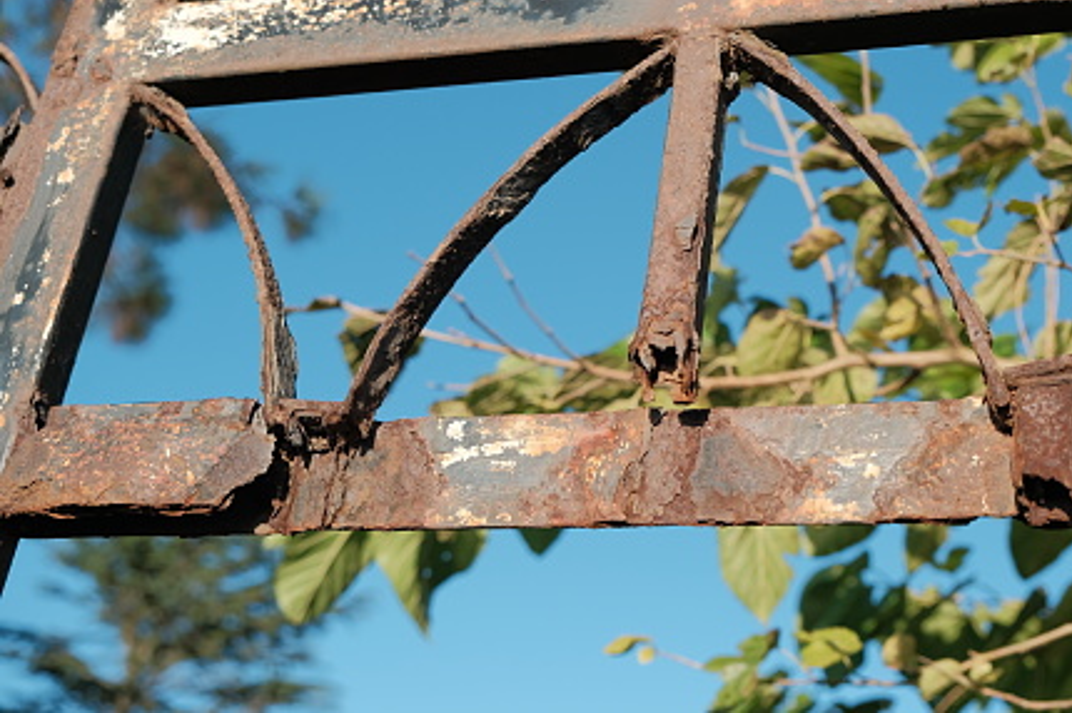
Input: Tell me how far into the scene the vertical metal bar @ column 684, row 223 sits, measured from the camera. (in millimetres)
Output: It's roughly 616 millimetres from the lens.
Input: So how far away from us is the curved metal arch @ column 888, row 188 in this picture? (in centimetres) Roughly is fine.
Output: Around 61 centimetres.
